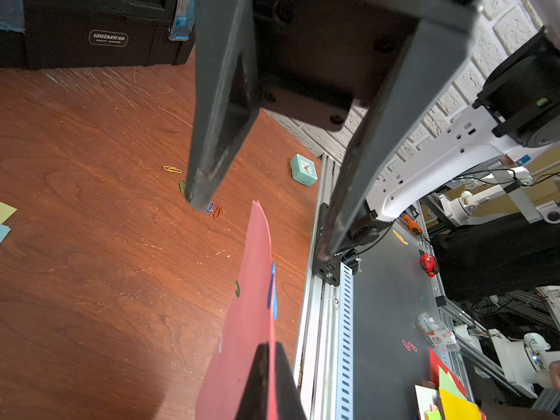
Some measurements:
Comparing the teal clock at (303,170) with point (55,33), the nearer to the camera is point (55,33).
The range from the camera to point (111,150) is 33.3 centimetres.
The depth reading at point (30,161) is 26.8 centimetres.
